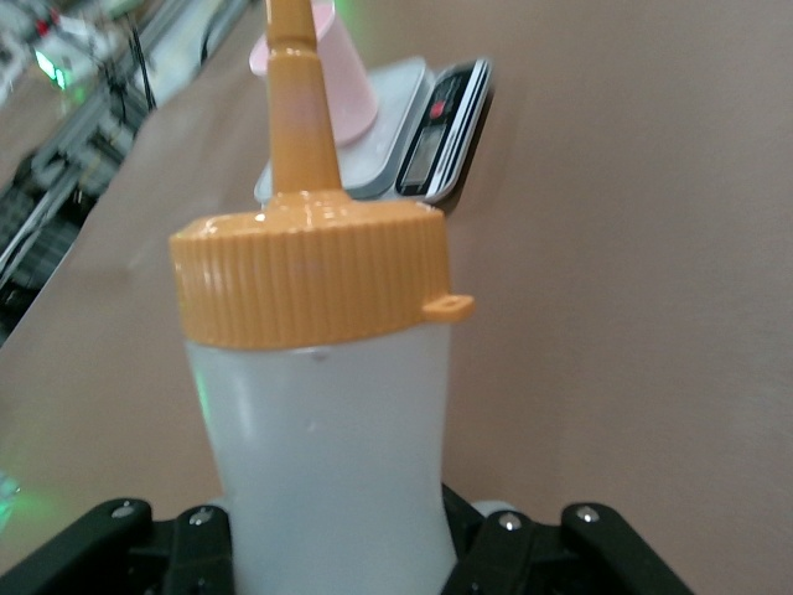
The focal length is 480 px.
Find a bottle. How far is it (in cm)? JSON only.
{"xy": [317, 306], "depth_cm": 8.2}
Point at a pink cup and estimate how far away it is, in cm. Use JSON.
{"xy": [351, 93], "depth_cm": 36.8}
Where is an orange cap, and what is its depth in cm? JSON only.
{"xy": [324, 267], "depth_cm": 8.1}
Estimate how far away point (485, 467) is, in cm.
24.4
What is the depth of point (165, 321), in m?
0.466
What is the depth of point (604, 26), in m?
0.371
